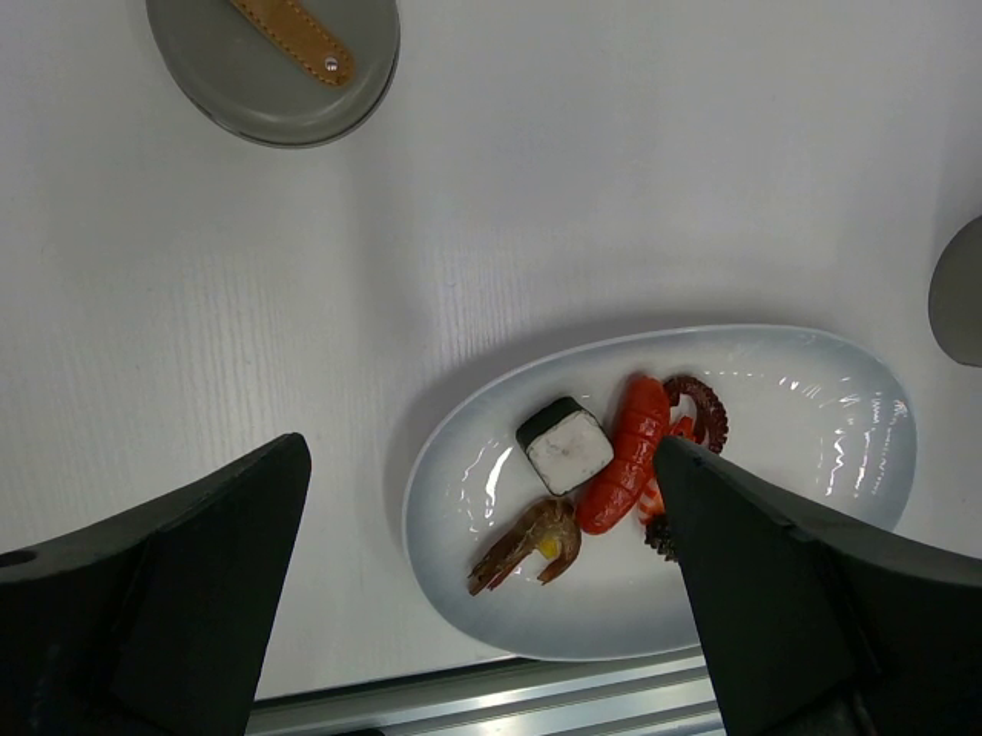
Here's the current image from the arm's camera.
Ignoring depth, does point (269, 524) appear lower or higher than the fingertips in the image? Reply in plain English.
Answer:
Point (269, 524) is lower in the image.
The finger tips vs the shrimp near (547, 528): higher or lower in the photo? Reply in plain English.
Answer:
The finger tips are higher in the photo.
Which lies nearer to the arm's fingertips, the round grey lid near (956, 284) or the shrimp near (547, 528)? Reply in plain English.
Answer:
It would be the shrimp.
